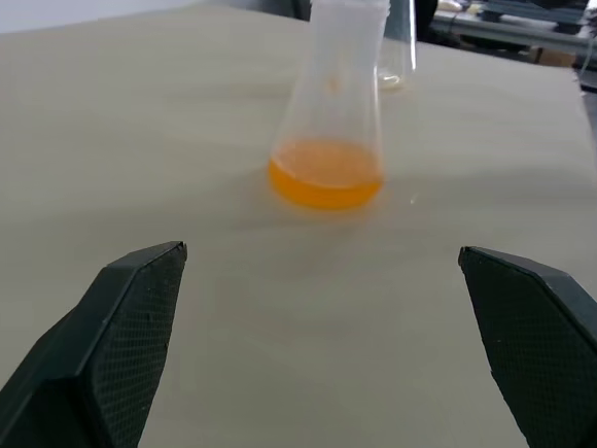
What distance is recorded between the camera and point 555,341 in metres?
0.067

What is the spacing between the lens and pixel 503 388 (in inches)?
3.21

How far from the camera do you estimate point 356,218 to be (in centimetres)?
29.1

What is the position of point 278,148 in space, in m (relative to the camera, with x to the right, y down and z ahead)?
(-0.015, -0.055, 0.301)

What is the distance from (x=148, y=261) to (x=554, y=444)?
0.079m

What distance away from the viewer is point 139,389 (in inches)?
2.76

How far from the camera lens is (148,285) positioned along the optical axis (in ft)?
0.249

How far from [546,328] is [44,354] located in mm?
81

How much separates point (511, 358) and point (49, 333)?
0.272ft

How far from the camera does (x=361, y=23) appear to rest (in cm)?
23.8

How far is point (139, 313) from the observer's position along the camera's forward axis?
2.78 inches

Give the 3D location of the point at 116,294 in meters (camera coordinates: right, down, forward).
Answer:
(-0.030, 0.012, 0.067)

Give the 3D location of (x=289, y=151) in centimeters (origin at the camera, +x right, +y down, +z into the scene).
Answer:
(-0.6, -5.1, 29.1)

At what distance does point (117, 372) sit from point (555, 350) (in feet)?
0.234

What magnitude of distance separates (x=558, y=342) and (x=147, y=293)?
0.072 metres

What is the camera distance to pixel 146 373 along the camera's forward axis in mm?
73

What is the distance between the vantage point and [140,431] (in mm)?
72

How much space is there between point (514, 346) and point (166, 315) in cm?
7.1
